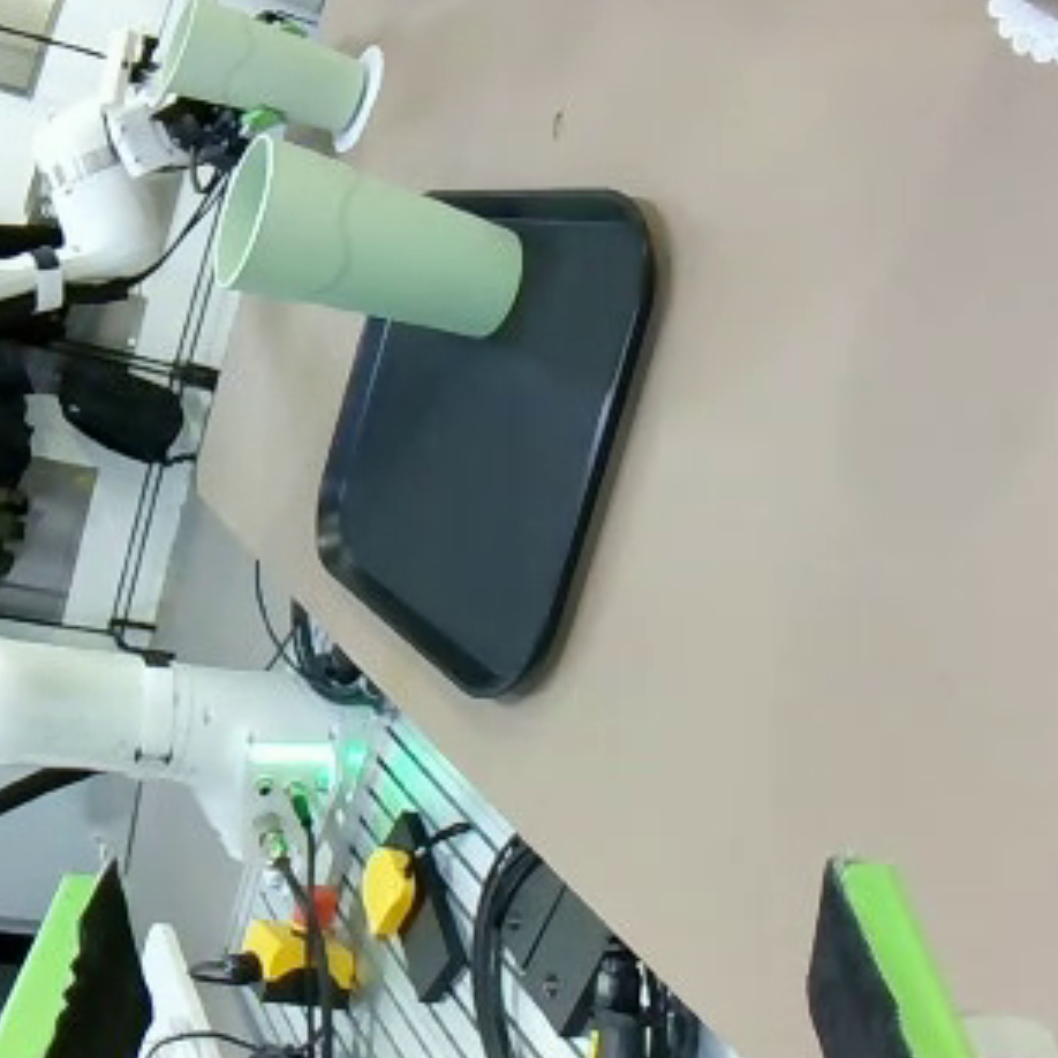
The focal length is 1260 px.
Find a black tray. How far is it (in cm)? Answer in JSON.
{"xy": [475, 444], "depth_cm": 71.2}
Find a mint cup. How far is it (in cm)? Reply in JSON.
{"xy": [312, 229], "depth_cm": 62.8}
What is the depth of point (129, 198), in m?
1.16
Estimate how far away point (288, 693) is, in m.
1.14
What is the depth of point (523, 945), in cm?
81.3
